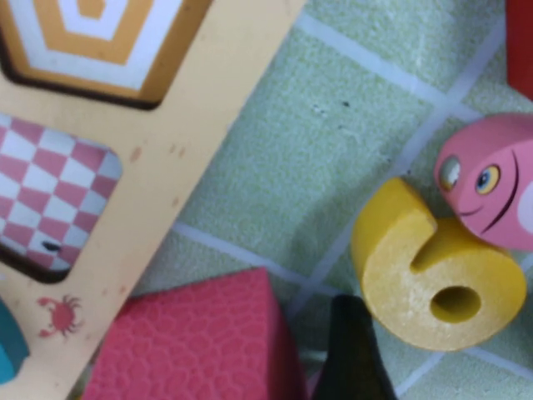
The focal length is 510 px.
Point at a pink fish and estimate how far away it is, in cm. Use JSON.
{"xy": [484, 167], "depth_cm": 8.0}
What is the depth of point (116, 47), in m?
0.084
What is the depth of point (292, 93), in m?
0.091
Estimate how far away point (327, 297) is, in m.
0.116
